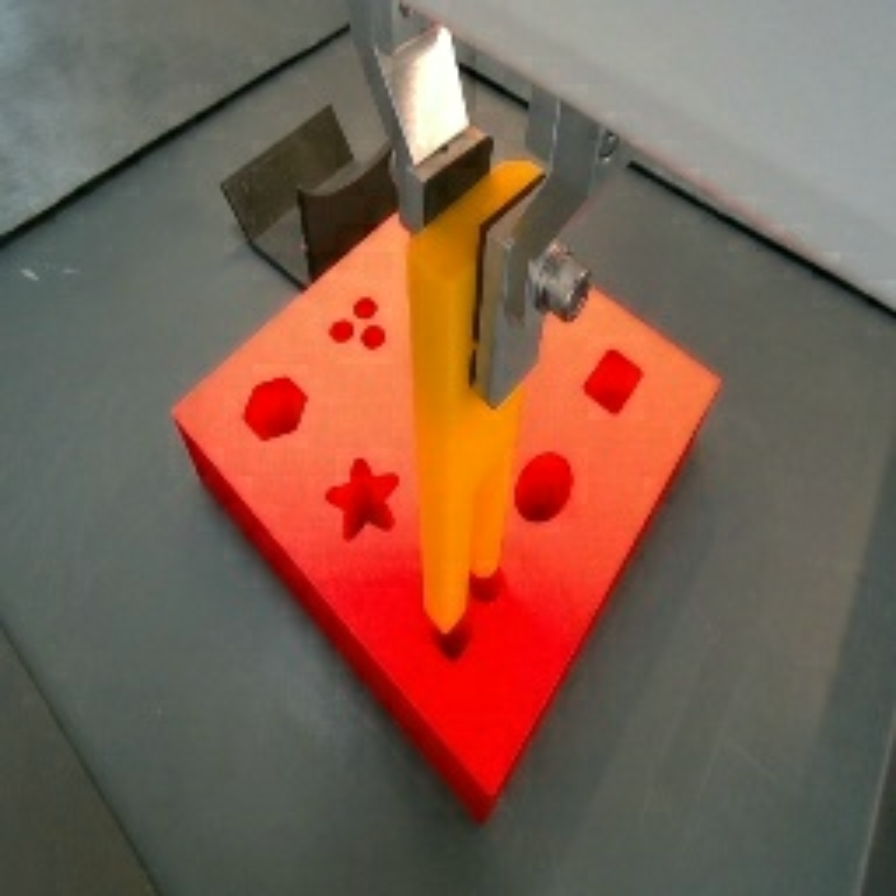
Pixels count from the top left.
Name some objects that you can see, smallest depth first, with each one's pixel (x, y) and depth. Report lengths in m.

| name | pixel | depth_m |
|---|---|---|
| red shape sorter block | [302, 435] | 0.302 |
| dark metal bracket | [306, 201] | 0.369 |

